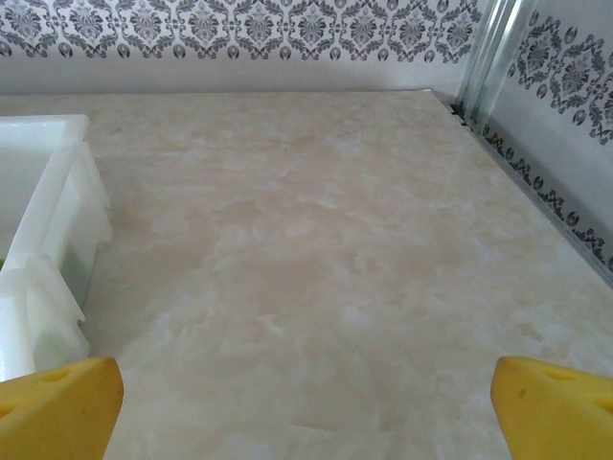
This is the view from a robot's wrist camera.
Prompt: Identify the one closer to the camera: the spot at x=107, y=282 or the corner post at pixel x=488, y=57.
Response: the spot at x=107, y=282

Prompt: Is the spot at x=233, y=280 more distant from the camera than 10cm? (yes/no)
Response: yes

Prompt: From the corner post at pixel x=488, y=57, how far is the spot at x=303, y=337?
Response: ~43.0cm

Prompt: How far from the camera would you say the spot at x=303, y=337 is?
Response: ~21.9cm

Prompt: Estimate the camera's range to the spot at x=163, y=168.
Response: ~32.9cm

